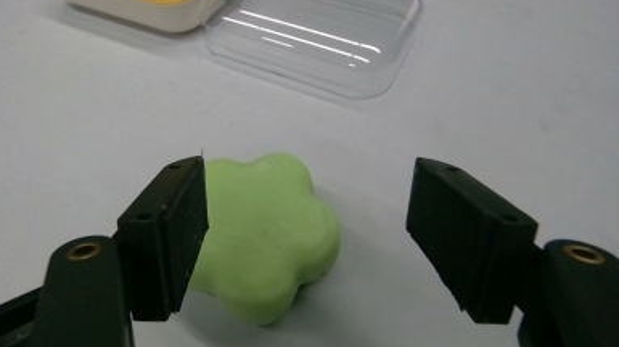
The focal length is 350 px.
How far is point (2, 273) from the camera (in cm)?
15.2
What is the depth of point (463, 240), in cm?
7.6
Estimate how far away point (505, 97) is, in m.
0.203
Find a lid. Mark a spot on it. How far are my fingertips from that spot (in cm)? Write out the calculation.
Where the fingertips would meet: at (305, 188), depth ~ 11.2 cm
Lid: at (315, 37), depth ~ 23.8 cm
Forward = object depth - fingertip depth = 23.8 - 11.2 = 12.6 cm
Right of the fingertips ~ 1.7 cm
Down from the fingertips ~ -9.6 cm
Straight-line distance = sqrt(forward**2 + right**2 + down**2) = sqrt(12.6**2 + 1.7**2 + (-9.6)**2) = 15.9 cm
